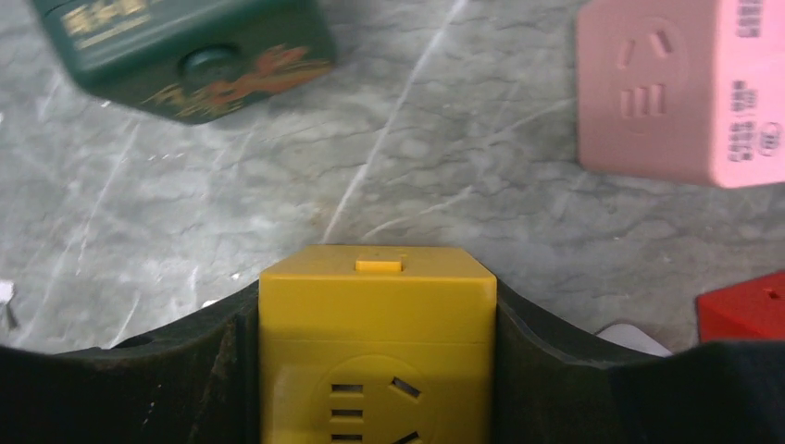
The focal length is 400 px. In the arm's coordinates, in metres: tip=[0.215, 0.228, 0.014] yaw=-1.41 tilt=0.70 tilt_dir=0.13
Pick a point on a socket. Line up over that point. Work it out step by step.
Socket: at (376, 342)
Where the gripper would land: (384, 270)
Offset right in the image ≈ -0.001 m
Offset up in the image ≈ 0.002 m
Image right, in the arm's axes = (cos(yaw), sin(yaw)) = (cos(-1.41), sin(-1.41)) = (0.160, -0.987)
Image up, in the arm's axes = (-sin(yaw), cos(yaw)) = (0.987, 0.160)
Move = offset right * image right + offset up * image up = -0.001 * (0.160, -0.987) + 0.002 * (0.987, 0.160) = (0.002, 0.001) m
Goal = tip + move = (0.215, 0.228) + (0.002, 0.001) = (0.217, 0.229) m
Distance to move = sqrt(0.002^2 + 0.001^2) = 0.002 m
Lined up already (within 0.02 m)? 0.002 < 0.02, so yes
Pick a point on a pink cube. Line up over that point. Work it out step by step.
Pink cube: at (679, 93)
Where the gripper would land: (384, 270)
Offset right in the image ≈ 0.075 m
Offset up in the image ≈ 0.059 m
Image right, in the arm's axes = (cos(yaw), sin(yaw)) = (cos(-1.41), sin(-1.41)) = (0.160, -0.987)
Image up, in the arm's axes = (-sin(yaw), cos(yaw)) = (0.987, 0.160)
Move = offset right * image right + offset up * image up = 0.075 * (0.160, -0.987) + 0.059 * (0.987, 0.160) = (0.070, -0.065) m
Goal = tip + move = (0.215, 0.228) + (0.070, -0.065) = (0.285, 0.163) m
Distance to move = sqrt(0.070^2 + (-0.065)^2) = 0.096 m
Lined up already (within 0.02 m)? 0.096 >= 0.02, so no
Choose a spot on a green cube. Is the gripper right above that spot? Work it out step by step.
Green cube: at (184, 42)
Where the gripper would land: (384, 270)
Offset right in the image ≈ -0.040 m
Offset up in the image ≈ 0.066 m
Image right, in the arm's axes = (cos(yaw), sin(yaw)) = (cos(-1.41), sin(-1.41)) = (0.160, -0.987)
Image up, in the arm's axes = (-sin(yaw), cos(yaw)) = (0.987, 0.160)
Move = offset right * image right + offset up * image up = -0.040 * (0.160, -0.987) + 0.066 * (0.987, 0.160) = (0.059, 0.050) m
Goal = tip + move = (0.215, 0.228) + (0.059, 0.050) = (0.274, 0.278) m
Distance to move = sqrt(0.059^2 + 0.050^2) = 0.077 m
Lined up (within 0.02 m)? 0.077 >= 0.02, so no
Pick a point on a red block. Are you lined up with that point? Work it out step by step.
Red block: at (741, 311)
Where the gripper would land: (384, 270)
Offset right in the image ≈ 0.135 m
Offset up in the image ≈ -0.016 m
Image right, in the arm's axes = (cos(yaw), sin(yaw)) = (cos(-1.41), sin(-1.41)) = (0.160, -0.987)
Image up, in the arm's axes = (-sin(yaw), cos(yaw)) = (0.987, 0.160)
Move = offset right * image right + offset up * image up = 0.135 * (0.160, -0.987) + (-0.016) * (0.987, 0.160) = (0.006, -0.136) m
Goal = tip + move = (0.215, 0.228) + (0.006, -0.136) = (0.221, 0.092) m
Distance to move = sqrt(0.006^2 + (-0.136)^2) = 0.136 m
Lined up (within 0.02 m)? 0.136 >= 0.02, so no
